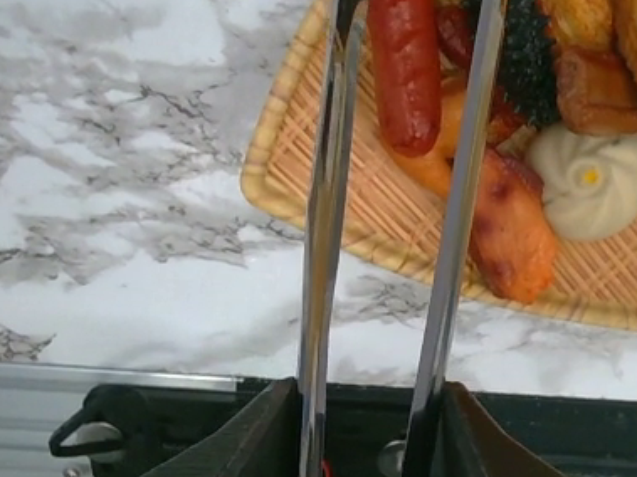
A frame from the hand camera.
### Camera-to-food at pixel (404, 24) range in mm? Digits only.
266

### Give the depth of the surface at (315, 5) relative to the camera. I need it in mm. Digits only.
289

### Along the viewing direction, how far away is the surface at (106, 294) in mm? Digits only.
376

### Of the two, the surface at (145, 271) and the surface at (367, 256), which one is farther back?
surface at (145, 271)

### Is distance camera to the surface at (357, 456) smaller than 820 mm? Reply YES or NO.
YES

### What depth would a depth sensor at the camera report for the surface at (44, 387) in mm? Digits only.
401

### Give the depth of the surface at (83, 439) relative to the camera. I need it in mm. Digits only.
403

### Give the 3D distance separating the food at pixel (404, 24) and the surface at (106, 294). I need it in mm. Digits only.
218

